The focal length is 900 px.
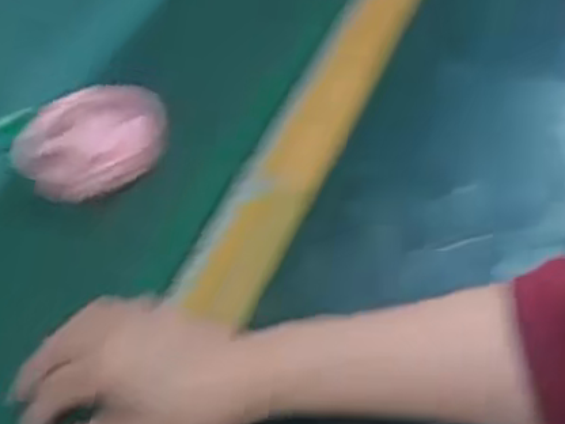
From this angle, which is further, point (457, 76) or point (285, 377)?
point (457, 76)

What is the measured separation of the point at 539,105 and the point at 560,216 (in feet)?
0.367

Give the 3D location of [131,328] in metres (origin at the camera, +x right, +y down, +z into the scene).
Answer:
(-0.081, 0.062, 0.507)

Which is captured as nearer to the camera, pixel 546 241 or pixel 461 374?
pixel 461 374

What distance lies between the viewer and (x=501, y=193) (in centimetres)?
60.8

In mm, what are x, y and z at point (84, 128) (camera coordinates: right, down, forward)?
(-145, -63, 686)

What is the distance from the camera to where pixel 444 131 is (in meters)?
0.653

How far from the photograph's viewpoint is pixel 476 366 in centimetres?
49.5

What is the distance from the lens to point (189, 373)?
494 mm

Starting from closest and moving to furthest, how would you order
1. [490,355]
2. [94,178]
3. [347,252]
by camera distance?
[490,355], [347,252], [94,178]

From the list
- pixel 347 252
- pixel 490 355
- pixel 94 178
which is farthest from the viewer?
pixel 94 178

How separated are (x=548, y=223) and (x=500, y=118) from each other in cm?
10.3

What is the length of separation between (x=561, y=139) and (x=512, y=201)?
0.078 meters

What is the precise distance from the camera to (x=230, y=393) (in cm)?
49.4

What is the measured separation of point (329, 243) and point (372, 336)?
94mm

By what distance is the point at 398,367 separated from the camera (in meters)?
0.499

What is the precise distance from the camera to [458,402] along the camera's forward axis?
0.493m

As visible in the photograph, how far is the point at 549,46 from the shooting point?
0.709 m

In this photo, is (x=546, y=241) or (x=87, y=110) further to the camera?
(x=87, y=110)

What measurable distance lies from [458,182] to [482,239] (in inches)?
1.89

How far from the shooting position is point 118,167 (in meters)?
0.655

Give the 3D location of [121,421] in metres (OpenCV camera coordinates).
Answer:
(-0.083, 0.110, 0.500)

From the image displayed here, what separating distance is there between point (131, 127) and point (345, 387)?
28.1 cm
